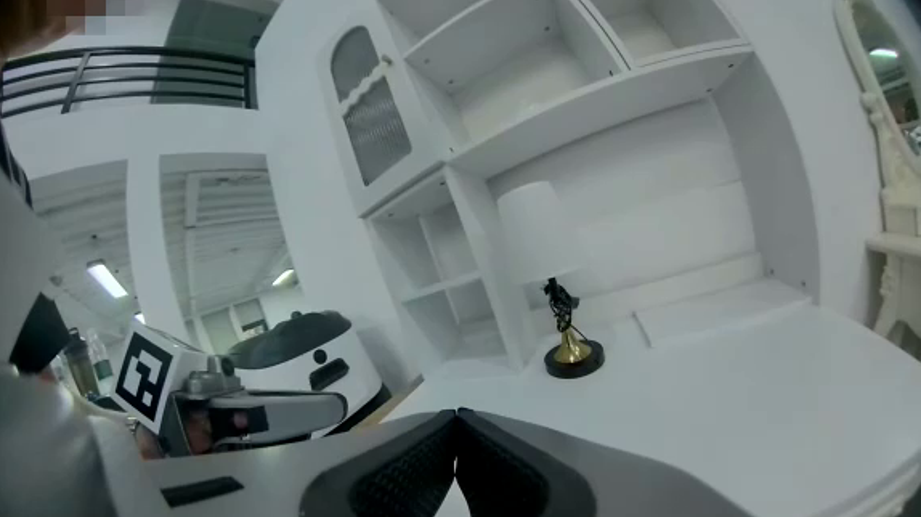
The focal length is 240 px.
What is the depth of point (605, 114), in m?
0.432
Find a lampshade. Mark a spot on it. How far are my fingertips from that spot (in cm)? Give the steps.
Where the fingertips would meet: pixel (444, 398), depth ≈ 10.7 cm
Lampshade: pixel (543, 244), depth ≈ 41.9 cm
Ahead = object depth - fingertip depth = 41.9 - 10.7 = 31.2 cm
Right of the fingertips ≈ 15.6 cm
Down from the fingertips ≈ -12.4 cm
Total distance = √(ahead² + right² + down²) = √(31.2² + 15.6² + (-12.4)²) = 37.0 cm
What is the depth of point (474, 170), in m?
0.588
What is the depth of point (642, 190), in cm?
52.0
